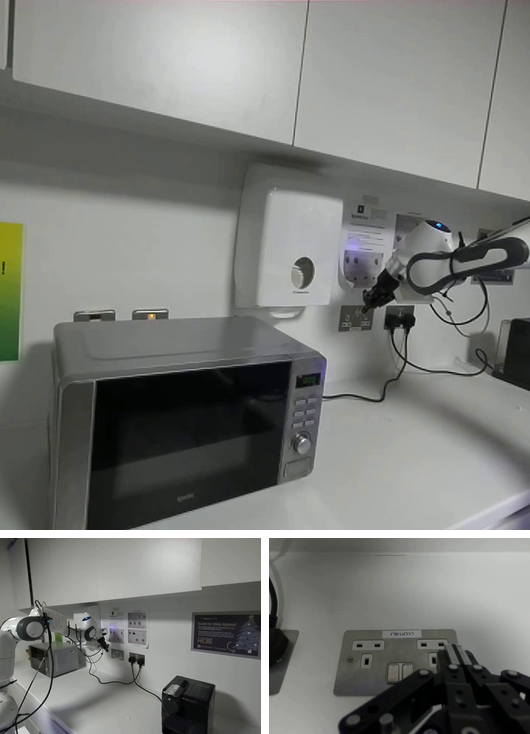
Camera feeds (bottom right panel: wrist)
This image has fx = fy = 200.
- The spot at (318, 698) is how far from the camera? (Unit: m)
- The spot at (318, 698) appears at a camera distance of 0.229 metres.
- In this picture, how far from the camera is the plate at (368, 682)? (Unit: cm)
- Seen from the camera, the plate at (368, 682) lies at a depth of 23.5 centimetres.
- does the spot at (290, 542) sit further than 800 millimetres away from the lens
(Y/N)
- N
